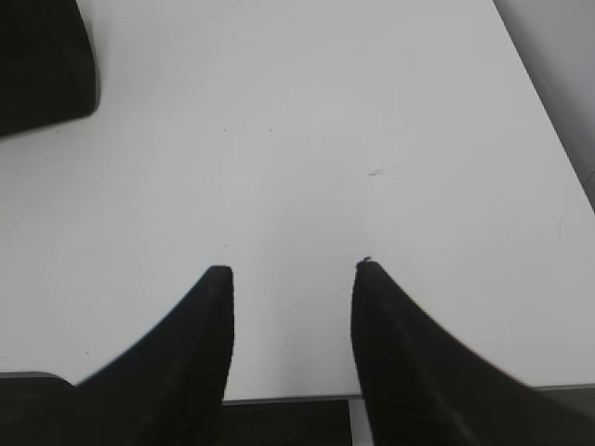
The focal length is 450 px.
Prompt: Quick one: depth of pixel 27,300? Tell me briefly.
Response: Roughly 32.4 cm from the viewpoint.

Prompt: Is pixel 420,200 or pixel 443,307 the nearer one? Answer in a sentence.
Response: Pixel 443,307 is nearer the lens.

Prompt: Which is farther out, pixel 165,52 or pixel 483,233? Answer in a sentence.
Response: My answer is pixel 165,52.

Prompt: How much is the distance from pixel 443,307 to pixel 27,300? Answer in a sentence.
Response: They're about 29.3 cm apart.

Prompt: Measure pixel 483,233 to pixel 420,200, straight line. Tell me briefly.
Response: approx 5.4 cm

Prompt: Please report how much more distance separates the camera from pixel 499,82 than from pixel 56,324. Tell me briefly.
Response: About 13.4 cm.

